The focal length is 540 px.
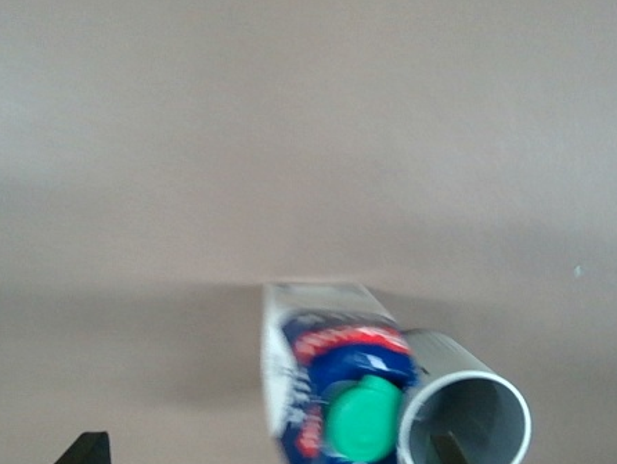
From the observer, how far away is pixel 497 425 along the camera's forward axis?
35.0cm

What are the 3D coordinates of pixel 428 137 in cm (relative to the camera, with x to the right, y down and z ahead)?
(8.7, -6.8, 39.8)

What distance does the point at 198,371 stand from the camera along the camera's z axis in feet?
1.31

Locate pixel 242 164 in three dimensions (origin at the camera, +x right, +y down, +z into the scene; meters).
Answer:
(-0.047, -0.048, 0.388)

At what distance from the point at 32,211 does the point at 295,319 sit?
0.710 ft

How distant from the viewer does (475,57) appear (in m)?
0.40

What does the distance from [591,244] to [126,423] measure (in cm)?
38.5

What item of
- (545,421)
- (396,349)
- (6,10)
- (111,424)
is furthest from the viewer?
(545,421)

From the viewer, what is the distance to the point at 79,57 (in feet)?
1.22

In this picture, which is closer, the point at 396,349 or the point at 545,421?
the point at 396,349

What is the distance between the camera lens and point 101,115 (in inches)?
14.79

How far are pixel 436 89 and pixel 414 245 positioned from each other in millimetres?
115

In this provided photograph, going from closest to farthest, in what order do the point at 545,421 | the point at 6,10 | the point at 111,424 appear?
the point at 6,10, the point at 111,424, the point at 545,421

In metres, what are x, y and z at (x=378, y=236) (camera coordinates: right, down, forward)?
(0.052, 0.003, 0.402)

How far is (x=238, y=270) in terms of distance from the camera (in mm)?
395

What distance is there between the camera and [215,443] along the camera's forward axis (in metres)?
0.41

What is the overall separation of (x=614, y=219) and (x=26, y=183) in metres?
0.44

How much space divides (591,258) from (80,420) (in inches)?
16.29

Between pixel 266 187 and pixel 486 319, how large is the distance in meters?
0.20

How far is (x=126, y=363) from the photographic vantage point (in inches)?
15.56

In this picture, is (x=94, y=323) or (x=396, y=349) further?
(x=94, y=323)

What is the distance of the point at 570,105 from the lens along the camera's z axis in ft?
1.33

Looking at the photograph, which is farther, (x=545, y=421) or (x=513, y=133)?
(x=545, y=421)
